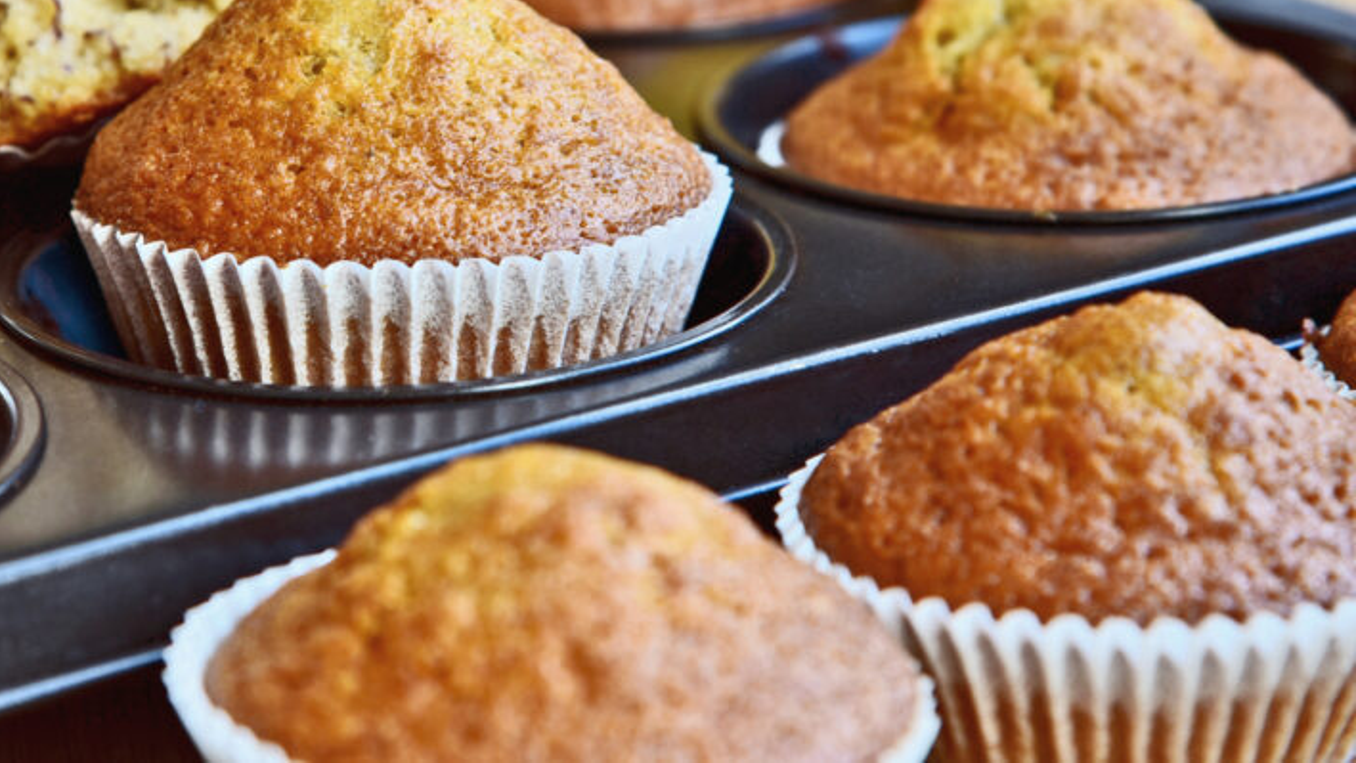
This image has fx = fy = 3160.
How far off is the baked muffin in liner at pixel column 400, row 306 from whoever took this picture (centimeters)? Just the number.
31.3
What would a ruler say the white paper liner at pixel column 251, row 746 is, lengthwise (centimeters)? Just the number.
6.6
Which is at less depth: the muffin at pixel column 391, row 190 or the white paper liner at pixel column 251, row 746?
white paper liner
